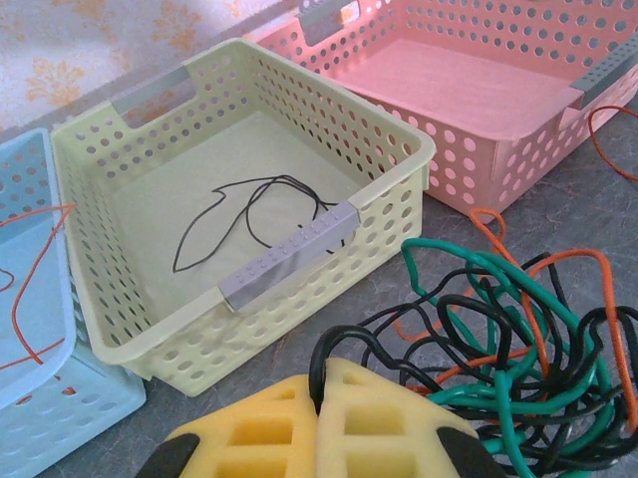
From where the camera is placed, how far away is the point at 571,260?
24.6 cm

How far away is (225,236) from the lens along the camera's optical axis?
0.328 metres

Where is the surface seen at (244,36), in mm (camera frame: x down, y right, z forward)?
(-252, -86, 482)

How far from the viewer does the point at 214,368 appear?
23.4 cm

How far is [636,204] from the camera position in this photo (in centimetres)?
26.1

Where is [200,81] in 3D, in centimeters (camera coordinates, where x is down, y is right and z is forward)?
(-16.4, -11.7, 40.2)

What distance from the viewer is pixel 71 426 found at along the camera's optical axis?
0.716 ft

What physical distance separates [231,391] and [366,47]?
1.348ft

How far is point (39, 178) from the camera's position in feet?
1.266

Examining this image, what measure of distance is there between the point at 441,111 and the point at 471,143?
0.524ft

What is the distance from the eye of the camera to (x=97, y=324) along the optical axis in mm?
195

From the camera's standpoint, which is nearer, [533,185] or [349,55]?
[533,185]

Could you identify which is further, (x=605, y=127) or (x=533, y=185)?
(x=605, y=127)

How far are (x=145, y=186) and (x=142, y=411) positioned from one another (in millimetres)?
238

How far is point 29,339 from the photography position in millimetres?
307

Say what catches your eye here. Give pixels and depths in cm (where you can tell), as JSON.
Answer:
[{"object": "tangled cables", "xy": [518, 340]}, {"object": "yellow basket", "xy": [290, 254], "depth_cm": 19.3}]

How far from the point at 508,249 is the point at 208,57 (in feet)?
1.088

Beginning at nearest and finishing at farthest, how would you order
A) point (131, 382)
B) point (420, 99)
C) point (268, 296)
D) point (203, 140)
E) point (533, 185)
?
point (268, 296) < point (131, 382) < point (533, 185) < point (420, 99) < point (203, 140)
